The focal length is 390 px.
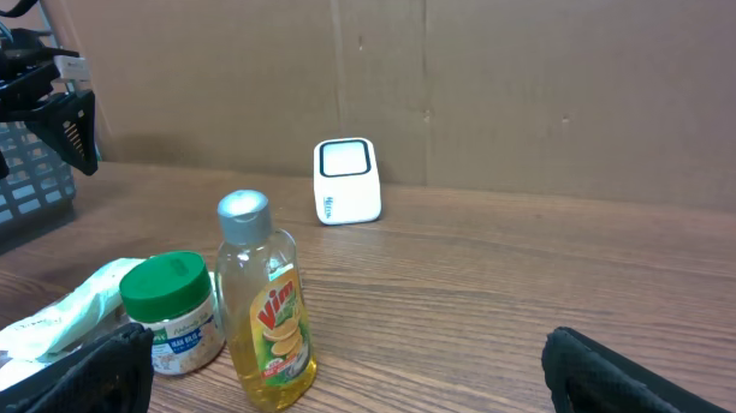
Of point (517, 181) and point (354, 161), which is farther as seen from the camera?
point (517, 181)

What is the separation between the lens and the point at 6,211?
0.521 metres

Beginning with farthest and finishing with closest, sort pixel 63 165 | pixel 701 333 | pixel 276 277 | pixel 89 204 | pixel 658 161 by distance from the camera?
1. pixel 89 204
2. pixel 63 165
3. pixel 658 161
4. pixel 701 333
5. pixel 276 277

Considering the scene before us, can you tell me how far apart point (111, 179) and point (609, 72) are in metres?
0.894

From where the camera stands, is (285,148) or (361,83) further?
(285,148)

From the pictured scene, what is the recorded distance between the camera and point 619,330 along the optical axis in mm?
339

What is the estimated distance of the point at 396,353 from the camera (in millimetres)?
332

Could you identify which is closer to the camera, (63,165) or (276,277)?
(276,277)

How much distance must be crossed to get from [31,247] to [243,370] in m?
0.481

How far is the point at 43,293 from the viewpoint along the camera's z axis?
1.438 feet

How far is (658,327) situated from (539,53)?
352mm

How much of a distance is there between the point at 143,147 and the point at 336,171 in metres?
0.592

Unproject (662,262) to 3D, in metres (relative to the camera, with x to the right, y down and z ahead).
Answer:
(0.314, 0.060, 0.421)

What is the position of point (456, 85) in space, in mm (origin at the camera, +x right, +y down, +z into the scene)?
(128, -176, 567)

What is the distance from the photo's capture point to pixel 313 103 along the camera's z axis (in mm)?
665

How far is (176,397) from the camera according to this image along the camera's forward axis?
11.94 inches

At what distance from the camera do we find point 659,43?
18.27 inches

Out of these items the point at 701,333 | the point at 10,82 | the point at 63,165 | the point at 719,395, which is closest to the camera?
the point at 719,395

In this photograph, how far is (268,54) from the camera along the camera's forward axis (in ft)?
2.153

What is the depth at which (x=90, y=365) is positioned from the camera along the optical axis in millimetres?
72

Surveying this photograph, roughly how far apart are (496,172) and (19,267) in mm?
674

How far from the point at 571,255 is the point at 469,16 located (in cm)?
33.4

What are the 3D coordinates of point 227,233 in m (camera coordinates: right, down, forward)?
(-0.086, 0.017, 0.238)
